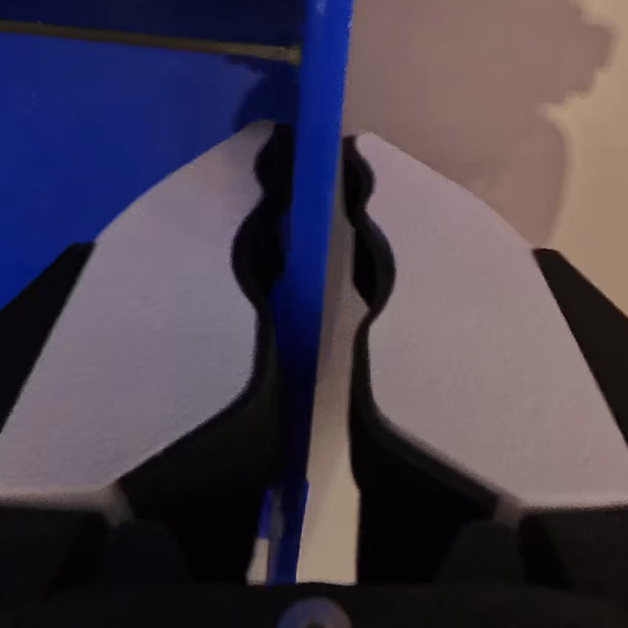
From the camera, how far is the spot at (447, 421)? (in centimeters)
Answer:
7 cm
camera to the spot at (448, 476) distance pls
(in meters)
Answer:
0.07 m
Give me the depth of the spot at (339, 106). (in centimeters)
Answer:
9 cm
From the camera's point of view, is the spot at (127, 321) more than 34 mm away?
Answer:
yes
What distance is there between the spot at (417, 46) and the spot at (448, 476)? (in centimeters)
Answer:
13 cm
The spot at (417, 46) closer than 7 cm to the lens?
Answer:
no
